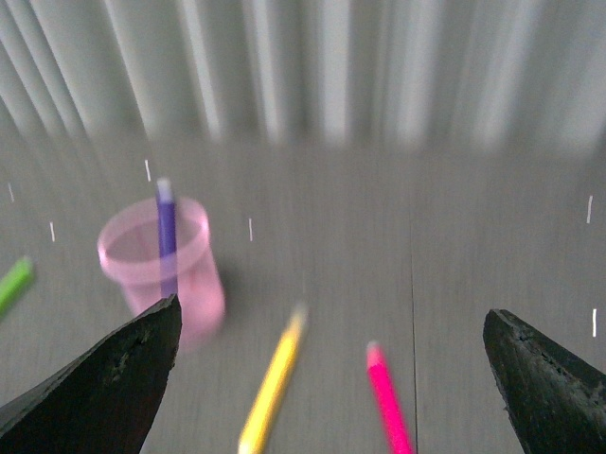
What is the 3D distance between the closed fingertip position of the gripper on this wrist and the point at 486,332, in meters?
0.042

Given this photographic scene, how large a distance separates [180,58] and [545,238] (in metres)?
0.626

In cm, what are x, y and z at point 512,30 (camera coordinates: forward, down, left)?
(52.2, -28.1, -29.3)

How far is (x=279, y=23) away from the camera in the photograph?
0.568m

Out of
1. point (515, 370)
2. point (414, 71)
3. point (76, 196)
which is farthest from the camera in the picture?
point (414, 71)

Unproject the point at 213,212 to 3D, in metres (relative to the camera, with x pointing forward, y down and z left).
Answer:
(0.491, -0.025, 0.116)

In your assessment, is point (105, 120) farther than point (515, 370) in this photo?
Yes

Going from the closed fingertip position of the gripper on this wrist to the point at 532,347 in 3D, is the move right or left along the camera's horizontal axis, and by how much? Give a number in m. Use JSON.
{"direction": "right", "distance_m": 0.042}

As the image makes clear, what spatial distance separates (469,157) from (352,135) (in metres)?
0.193

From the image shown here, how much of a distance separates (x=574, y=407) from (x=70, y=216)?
55.9cm

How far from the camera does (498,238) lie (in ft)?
1.433

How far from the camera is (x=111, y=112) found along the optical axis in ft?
2.384

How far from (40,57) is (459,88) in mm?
728

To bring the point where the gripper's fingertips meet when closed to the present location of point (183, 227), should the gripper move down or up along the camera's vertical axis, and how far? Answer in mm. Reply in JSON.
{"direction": "up", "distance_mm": 26}

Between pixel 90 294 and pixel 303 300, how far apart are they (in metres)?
0.217

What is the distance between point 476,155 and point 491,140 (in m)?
0.036

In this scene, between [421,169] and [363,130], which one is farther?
[363,130]

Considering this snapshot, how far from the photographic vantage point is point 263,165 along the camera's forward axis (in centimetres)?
58.9

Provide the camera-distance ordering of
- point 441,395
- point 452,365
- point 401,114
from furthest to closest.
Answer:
1. point 401,114
2. point 452,365
3. point 441,395

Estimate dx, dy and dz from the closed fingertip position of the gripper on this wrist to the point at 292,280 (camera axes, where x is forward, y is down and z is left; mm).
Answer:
(291, 28, 19)

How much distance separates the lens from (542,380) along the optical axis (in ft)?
0.258

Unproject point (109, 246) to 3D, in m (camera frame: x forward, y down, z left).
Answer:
(0.308, 0.012, 0.159)

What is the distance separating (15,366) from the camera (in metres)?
0.319

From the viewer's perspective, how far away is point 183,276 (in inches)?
11.55

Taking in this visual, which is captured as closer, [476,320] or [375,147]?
[476,320]

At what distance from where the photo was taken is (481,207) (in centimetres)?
48.6

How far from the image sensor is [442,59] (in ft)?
1.845
